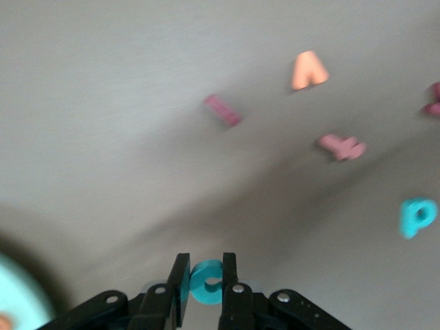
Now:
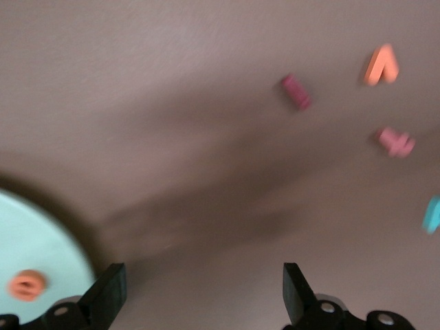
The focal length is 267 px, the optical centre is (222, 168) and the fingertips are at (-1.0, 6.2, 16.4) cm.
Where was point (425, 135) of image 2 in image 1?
[375, 134]
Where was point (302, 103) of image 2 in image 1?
[230, 120]
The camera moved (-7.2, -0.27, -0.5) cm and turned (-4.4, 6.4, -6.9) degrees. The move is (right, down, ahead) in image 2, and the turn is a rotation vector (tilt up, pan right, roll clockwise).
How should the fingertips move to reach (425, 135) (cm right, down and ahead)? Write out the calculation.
Same point in image 1: (375, 134)
Lens distortion: small
With the camera's turn undone = (375, 134) rotated by (4.4, -6.4, 6.9) degrees = (343, 132)
Disparity in x = 343 − 425 = -82 px
Pixels from centre = 343 − 222 = 121 px
Depth = (focal length × move right − pixels from centre × move ahead) / disparity = (267 × (-7.2) − 121 × (-0.5)) / (-82) = (-1922.4 − (-60.5)) / (-82) = -1861.9 / (-82) = 22.7 cm
Right of the camera ≈ 17.5 cm
Down from the camera ≈ -2.8 cm
Offset = (right, down, depth) − fingertips = (17.5, -2.8, 22.7) − (-1.0, 6.2, 16.4) = (18.5, -9.0, 6.3) cm
Is that point where the fingertips would close? no
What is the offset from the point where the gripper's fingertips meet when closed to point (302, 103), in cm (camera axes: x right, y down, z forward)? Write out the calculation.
Same point in image 1: (230, 120)
Lens distortion: small
With the camera's turn undone = (230, 120) rotated by (4.4, -6.4, 6.9) degrees = (207, 98)
Disparity in x = 207 − 302 = -95 px
Pixels from centre = 207 − 222 = -15 px
Depth = (focal length × move right − pixels from centre × move ahead) / disparity = (267 × (-7.2) − (-15) × (-0.5)) / (-95) = (-1922.4 − 7.5) / (-95) = -1929.9 / (-95) = 20.3 cm
Right of the camera = (x − centre x) × depth / focal length = (302 − 222) × 20.3 / 267 = 6.1 cm
Down from the camera = (y − centre y) × depth / focal length = (103 − 168) × 20.3 / 267 = -4.9 cm
Offset = (right, down, depth) − fingertips = (6.1, -4.9, 20.3) − (-1.0, 6.2, 16.4) = (7.1, -11.1, 3.9) cm
Is that point where the fingertips would close? no
